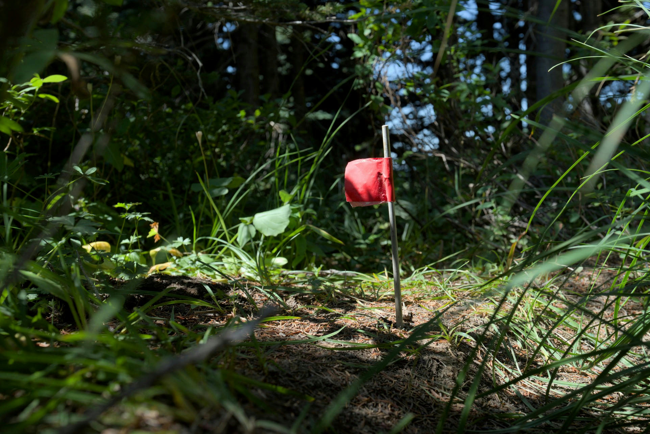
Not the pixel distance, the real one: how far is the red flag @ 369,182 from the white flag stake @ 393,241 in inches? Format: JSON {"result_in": 4.7}
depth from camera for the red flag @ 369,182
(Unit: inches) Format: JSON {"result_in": 44.5}
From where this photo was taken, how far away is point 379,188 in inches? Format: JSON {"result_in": 44.5}
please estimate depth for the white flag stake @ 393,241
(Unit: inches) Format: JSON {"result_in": 44.6}
